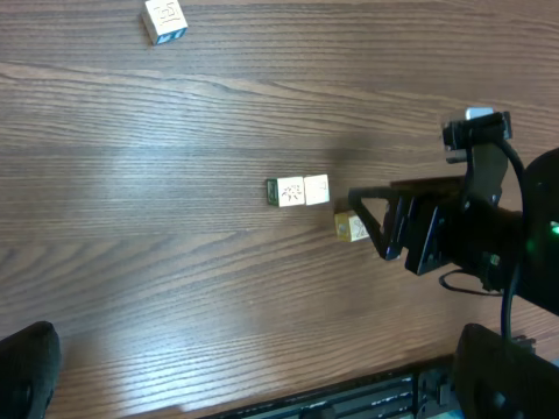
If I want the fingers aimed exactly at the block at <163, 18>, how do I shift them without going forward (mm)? 79 left / 79 up
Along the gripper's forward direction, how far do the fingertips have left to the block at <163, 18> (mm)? 306
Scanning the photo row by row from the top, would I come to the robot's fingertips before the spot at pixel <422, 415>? yes
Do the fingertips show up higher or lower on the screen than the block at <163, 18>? lower
